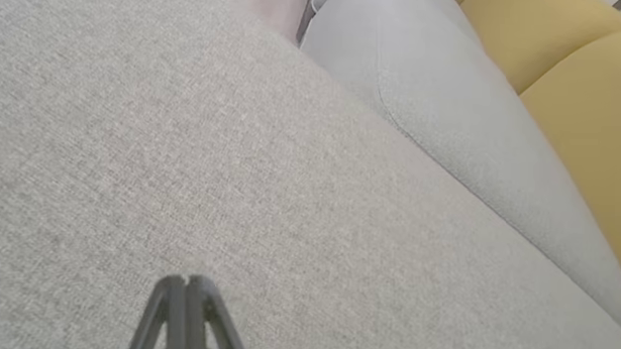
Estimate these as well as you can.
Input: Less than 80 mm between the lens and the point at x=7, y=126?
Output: no
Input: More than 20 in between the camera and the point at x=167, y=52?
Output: no
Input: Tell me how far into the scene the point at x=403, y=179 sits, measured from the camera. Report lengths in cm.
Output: It's about 33.7 cm away.
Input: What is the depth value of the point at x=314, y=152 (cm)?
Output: 27.3 cm from the camera.
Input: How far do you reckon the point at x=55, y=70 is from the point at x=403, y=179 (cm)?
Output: 22.4 cm or so.
